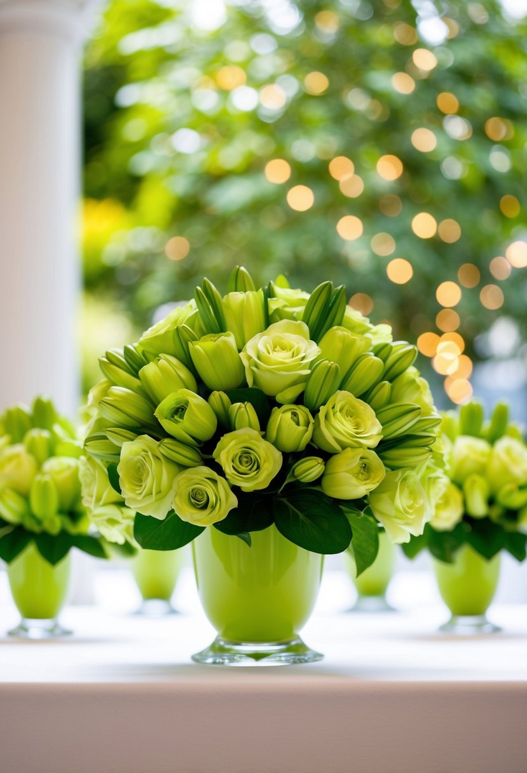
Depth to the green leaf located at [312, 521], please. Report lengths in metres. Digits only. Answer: 1.063
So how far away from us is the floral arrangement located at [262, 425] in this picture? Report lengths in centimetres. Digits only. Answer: 107.2
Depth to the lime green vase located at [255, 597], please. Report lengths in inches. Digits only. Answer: 43.1
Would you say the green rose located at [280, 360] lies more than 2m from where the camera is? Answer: no
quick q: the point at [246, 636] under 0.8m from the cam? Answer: no
